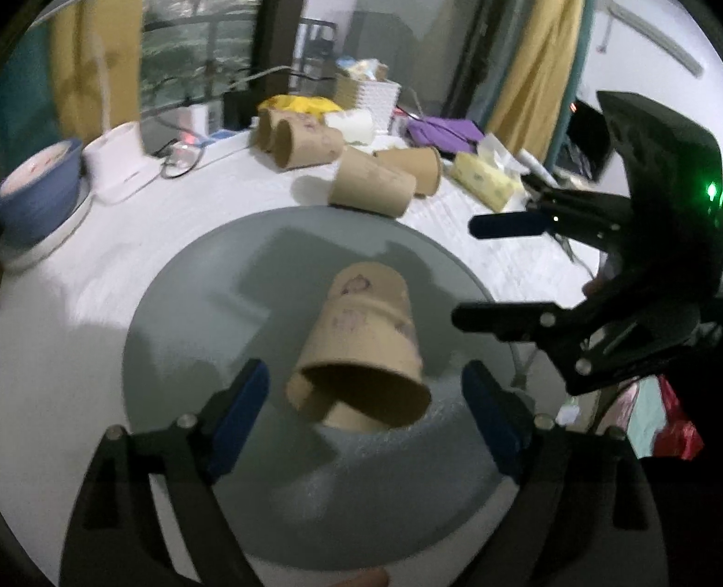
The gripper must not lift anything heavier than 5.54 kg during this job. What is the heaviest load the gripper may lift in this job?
The gripper may lift at most 5.54 kg.
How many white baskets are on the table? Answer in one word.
One
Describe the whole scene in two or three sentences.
A brown cup lies on a round grey surface on a white table, with dark gripper jaws on either side of it. More brown cups, a white basket, a yellow pack and a purple item sit towards the back. Yellow curtains and a window are behind the table, and another dark gripper reaches in from the right.
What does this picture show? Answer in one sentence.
It shows a gripper's view of a tabletop near a window, with several cups and household items on it.
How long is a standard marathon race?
About 42.2 kilometres
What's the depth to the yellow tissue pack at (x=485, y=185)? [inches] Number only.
14.9
